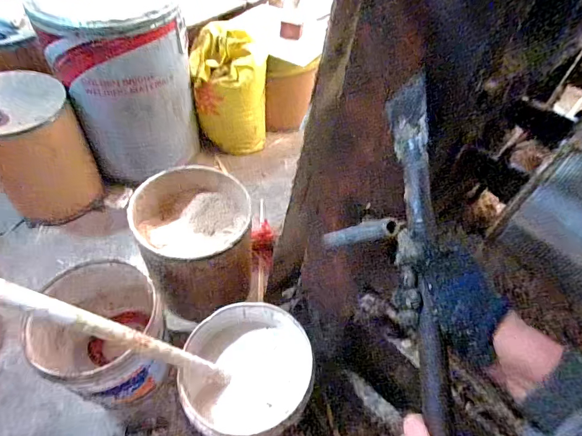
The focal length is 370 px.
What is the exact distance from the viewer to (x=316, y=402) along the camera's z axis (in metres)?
1.055

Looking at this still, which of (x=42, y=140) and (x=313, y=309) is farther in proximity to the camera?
(x=42, y=140)

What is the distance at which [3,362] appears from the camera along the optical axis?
3.536 feet

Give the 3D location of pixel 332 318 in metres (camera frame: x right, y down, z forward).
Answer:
(0.105, 0.255, 0.930)

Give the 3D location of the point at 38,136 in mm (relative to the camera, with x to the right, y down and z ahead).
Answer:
(-842, -272, 1229)

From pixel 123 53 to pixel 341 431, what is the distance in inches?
51.43

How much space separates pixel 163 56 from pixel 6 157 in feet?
1.999

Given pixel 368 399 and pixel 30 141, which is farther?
pixel 30 141

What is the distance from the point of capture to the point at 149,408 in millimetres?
1027

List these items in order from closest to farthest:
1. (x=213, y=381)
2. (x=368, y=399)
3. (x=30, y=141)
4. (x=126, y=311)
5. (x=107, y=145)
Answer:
(x=213, y=381), (x=368, y=399), (x=126, y=311), (x=30, y=141), (x=107, y=145)

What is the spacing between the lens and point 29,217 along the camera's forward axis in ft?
4.471

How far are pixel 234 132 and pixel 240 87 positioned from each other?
0.235 metres

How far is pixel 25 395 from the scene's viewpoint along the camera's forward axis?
103.3 centimetres

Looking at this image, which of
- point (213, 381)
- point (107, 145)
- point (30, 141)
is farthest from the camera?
point (107, 145)

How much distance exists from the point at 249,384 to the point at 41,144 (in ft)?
3.455

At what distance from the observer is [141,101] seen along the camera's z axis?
1.305 meters

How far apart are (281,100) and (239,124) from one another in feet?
0.816

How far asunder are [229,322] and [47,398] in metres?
0.591

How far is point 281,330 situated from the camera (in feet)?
3.085

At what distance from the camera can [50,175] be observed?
4.361 ft

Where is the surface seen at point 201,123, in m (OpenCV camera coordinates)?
(-0.392, -0.411, 1.606)

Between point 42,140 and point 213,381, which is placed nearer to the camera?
point 213,381

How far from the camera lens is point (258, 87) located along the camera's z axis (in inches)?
60.15
